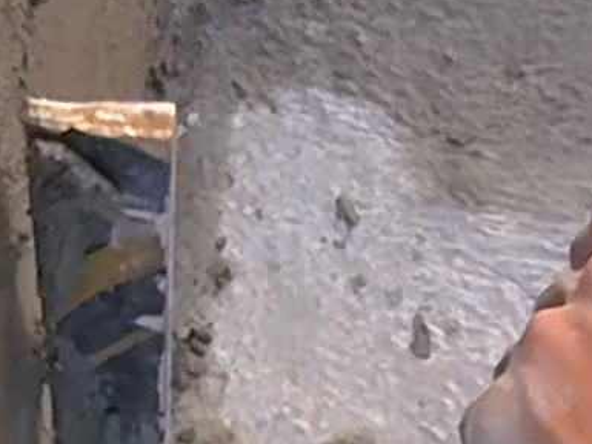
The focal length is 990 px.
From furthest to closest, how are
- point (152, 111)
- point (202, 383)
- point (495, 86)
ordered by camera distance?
point (495, 86), point (202, 383), point (152, 111)

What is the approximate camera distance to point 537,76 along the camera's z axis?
726 mm

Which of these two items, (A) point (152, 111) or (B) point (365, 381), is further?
(B) point (365, 381)

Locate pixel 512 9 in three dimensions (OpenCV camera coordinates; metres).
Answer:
(0.161, -0.158, 0.740)

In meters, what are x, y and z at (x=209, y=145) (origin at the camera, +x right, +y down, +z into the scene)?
(-0.059, -0.053, 0.680)

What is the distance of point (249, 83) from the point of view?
0.698 m

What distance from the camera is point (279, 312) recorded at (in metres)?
0.653

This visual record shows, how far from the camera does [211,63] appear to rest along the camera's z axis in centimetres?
69.9

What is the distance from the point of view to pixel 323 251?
667mm

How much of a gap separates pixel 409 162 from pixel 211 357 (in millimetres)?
194

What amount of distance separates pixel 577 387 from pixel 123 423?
0.246m

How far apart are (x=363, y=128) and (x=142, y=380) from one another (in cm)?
35.0

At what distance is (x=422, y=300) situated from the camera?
0.664 m

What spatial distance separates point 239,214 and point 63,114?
37.9 cm

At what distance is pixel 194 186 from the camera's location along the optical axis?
0.672m

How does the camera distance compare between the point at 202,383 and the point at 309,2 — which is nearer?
the point at 202,383

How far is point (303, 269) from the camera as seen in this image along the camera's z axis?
0.663 metres

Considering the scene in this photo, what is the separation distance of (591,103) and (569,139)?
3.4cm

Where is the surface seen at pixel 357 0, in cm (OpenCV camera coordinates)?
(4.5, -16.3, 72.7)

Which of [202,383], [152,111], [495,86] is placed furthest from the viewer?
[495,86]

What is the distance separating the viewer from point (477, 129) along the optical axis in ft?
2.320

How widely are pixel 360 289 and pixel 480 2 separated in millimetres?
242
